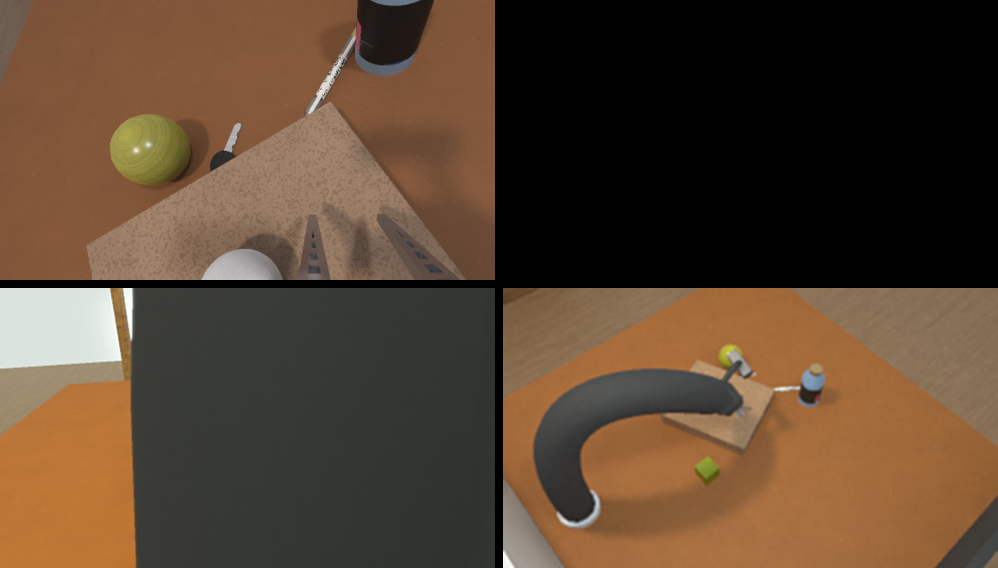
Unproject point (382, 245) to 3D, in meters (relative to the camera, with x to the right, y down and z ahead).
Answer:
(0.085, 0.066, 0.144)

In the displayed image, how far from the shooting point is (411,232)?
0.14 meters

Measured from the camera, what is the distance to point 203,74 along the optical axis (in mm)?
315

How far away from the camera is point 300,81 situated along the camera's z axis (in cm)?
26.5

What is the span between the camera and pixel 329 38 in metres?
0.27

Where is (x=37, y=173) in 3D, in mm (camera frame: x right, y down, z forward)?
(-237, 41, 339)

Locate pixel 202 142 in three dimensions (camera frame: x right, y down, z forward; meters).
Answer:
(-0.042, 0.004, 0.275)

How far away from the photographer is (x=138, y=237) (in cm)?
20.8

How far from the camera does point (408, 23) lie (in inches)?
7.13

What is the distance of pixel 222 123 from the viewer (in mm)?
276

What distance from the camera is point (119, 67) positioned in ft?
1.21

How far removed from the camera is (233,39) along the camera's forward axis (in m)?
0.32
